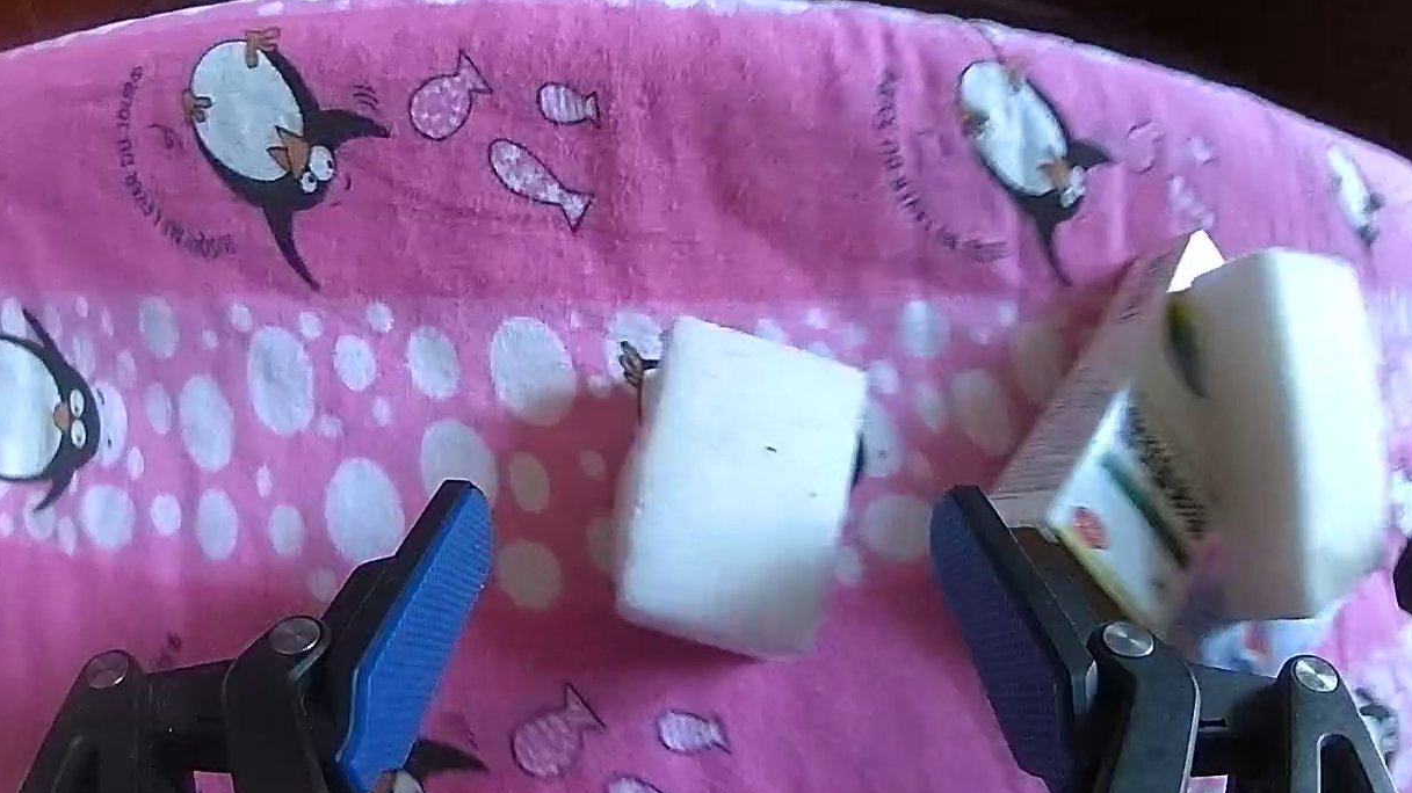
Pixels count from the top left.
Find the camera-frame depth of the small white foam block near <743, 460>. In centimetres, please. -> About 12.9 centimetres from the camera.
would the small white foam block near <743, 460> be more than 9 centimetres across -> No.
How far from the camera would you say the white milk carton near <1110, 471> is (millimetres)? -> 135 millimetres, roughly.
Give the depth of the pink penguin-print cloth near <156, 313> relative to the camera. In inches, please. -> The depth is 5.5 inches.
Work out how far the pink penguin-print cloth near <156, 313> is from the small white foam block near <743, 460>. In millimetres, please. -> About 148 millimetres apart.
